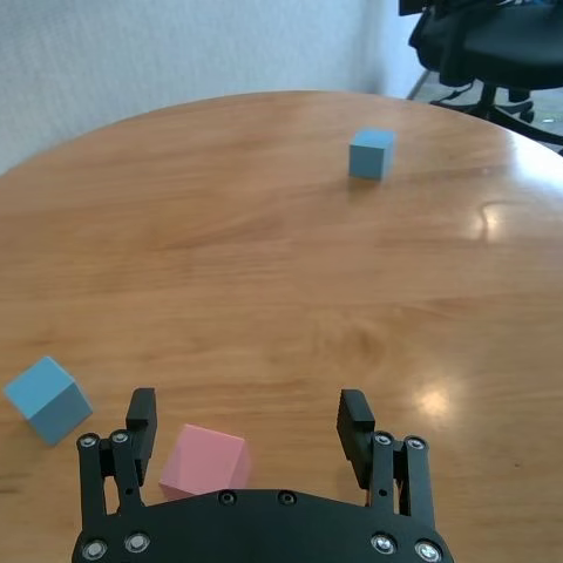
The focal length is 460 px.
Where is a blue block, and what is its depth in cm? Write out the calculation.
Pixel: (45, 392)
Opposite edges: (25, 370), (74, 427)
Apparent span = sqrt((74 - 25)^2 + (427 - 370)^2) = 75 px
True span ≈ 4.2 cm
Distance = focal length * true span / apparent span = 460 * 4.2 / 75 = 25.8 cm
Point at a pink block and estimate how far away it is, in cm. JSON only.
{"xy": [209, 460], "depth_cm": 20.0}
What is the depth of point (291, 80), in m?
1.091
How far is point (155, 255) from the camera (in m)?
0.367
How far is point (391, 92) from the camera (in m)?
1.886
